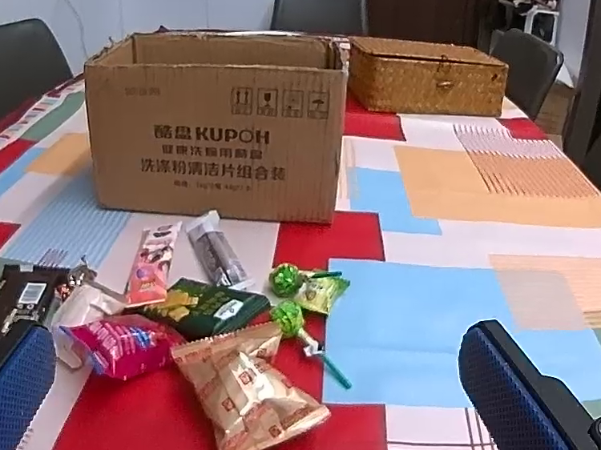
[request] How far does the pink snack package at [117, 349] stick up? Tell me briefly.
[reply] It stands 3.5 centimeters high.
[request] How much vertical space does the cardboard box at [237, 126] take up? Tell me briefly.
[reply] Its top is 14.8 centimeters up.
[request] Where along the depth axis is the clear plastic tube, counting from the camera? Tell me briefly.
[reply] Estimated at 40.5 centimeters.
